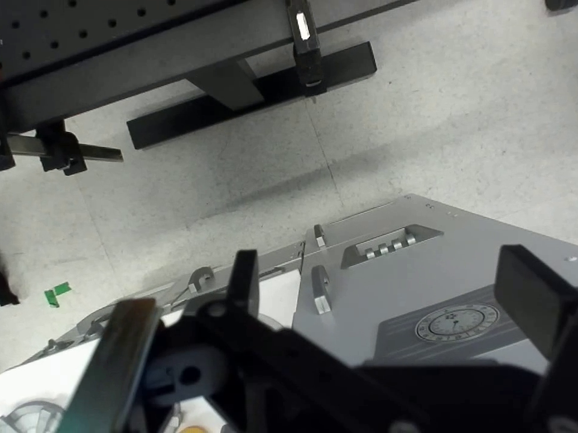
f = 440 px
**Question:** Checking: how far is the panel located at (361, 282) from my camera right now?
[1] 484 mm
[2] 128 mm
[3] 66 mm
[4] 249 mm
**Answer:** 1

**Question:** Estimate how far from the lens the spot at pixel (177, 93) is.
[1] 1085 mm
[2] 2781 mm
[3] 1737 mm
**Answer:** 1

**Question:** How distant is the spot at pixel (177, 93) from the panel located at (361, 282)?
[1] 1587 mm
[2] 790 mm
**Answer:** 2

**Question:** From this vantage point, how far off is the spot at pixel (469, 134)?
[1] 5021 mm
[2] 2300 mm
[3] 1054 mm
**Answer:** 3

